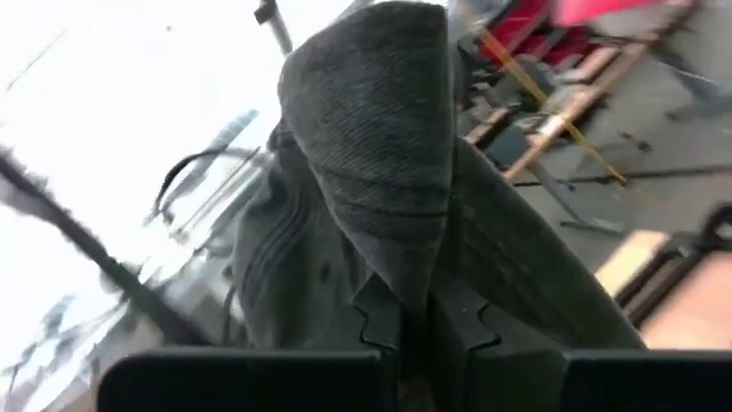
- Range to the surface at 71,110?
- 2.76m
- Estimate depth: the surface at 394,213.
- 0.09m
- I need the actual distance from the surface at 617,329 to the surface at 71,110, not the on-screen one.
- 3.60m
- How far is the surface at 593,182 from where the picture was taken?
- 3.20m
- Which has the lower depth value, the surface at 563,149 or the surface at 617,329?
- the surface at 617,329
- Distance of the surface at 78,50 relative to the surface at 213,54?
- 0.90m
